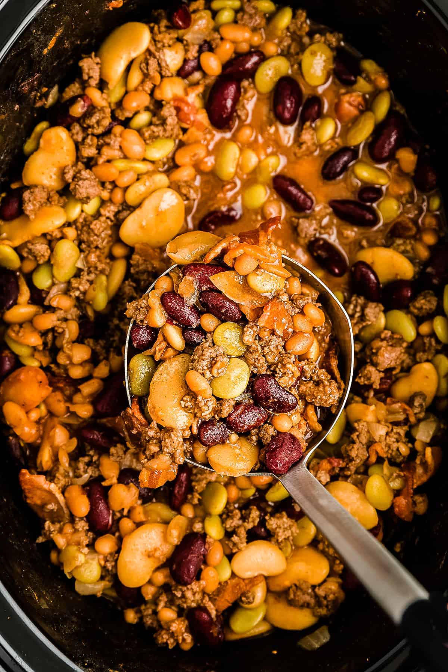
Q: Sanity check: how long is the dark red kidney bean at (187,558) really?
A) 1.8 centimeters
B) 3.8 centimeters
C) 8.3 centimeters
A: A
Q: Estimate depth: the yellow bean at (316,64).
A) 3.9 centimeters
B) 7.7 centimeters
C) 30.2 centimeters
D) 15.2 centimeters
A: C
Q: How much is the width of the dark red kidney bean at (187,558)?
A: 1.0 centimeters.
